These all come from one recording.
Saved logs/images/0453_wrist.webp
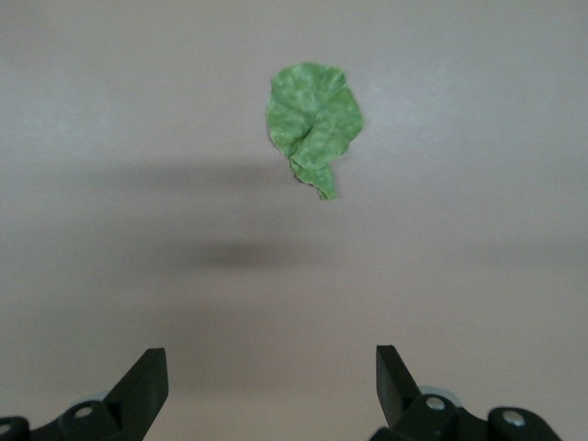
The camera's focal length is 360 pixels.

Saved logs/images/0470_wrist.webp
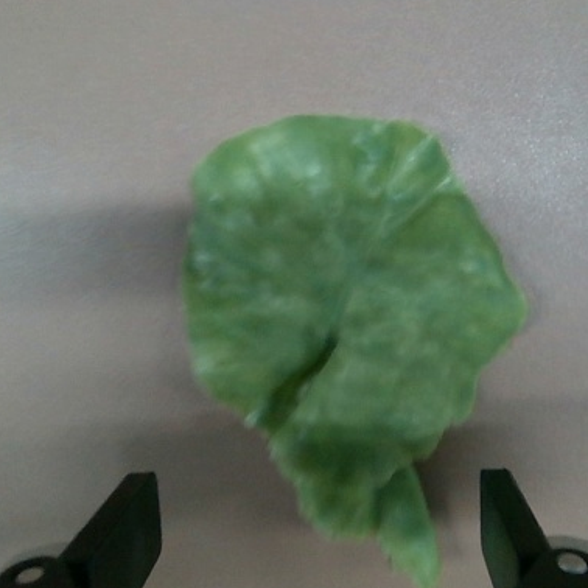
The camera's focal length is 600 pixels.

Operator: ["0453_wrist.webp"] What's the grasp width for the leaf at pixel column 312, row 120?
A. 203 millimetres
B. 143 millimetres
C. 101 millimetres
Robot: C
